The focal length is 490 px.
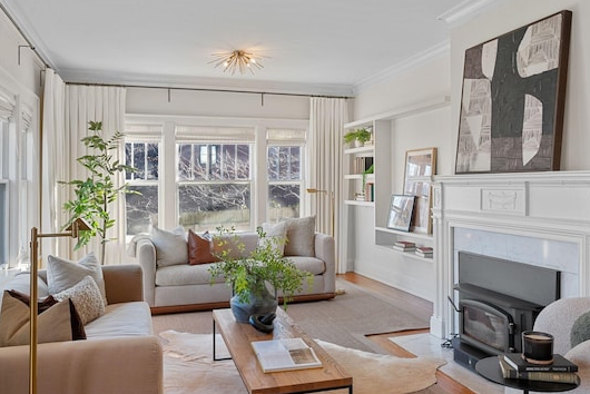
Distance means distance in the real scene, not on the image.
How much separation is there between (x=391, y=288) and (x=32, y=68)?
15.2ft

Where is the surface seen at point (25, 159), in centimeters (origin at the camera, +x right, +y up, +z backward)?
(-265, 37, -485)

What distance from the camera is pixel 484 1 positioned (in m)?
3.63

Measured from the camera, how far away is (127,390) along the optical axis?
1979 mm

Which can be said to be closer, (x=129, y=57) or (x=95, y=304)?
(x=95, y=304)

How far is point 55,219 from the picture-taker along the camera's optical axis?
5.53 m

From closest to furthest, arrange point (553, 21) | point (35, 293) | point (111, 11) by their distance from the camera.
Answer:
point (35, 293)
point (553, 21)
point (111, 11)

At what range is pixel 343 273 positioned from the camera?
6.98 metres

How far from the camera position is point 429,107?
5.03 m

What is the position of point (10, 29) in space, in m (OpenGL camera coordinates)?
(-2.30, 1.36, -4.00)

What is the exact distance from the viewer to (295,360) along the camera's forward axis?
2.45 meters

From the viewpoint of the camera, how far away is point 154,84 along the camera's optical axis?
254 inches

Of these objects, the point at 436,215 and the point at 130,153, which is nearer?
the point at 436,215

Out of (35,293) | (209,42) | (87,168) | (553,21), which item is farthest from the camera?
(87,168)

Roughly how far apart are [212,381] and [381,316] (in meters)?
2.06

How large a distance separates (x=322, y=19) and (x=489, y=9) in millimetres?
1336

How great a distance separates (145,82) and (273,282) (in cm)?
431

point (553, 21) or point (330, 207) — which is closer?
point (553, 21)

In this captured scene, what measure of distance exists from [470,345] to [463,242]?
787 mm

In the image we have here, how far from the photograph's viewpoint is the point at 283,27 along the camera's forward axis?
14.5ft

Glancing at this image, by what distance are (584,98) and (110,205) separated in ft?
17.4

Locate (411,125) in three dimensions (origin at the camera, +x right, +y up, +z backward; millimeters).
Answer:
(1350, 833, -5681)

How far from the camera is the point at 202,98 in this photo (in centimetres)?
669
